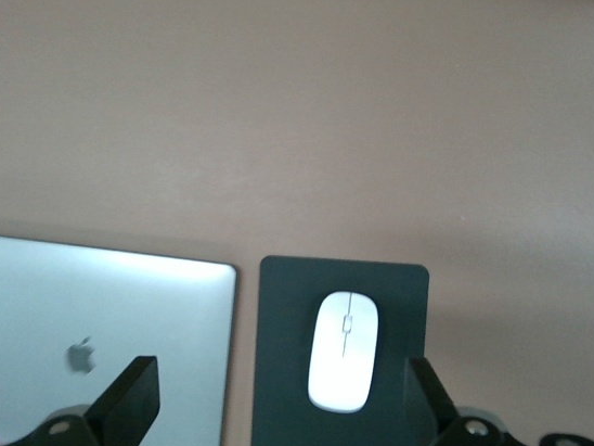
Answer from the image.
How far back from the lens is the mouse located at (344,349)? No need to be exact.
Maybe 39 centimetres.
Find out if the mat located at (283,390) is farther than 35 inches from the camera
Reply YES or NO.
NO.
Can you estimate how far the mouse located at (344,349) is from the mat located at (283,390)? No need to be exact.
About 8 centimetres apart.
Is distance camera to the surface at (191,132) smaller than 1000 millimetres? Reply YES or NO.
YES.
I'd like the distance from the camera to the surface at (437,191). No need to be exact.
Estimated at 40 centimetres.
